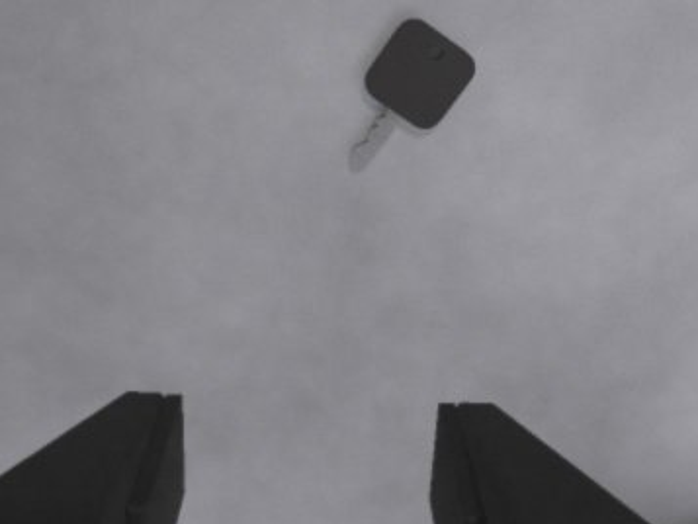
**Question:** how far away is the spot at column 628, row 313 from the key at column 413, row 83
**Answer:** 11.3 centimetres

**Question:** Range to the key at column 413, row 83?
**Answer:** 23.5 centimetres

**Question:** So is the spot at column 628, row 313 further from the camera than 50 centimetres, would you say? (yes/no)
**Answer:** no

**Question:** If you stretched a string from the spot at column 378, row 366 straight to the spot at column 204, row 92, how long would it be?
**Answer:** 11.4 centimetres

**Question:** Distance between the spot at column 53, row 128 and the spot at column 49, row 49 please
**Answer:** 2.5 centimetres

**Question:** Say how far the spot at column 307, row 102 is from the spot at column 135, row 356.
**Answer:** 11.1 centimetres

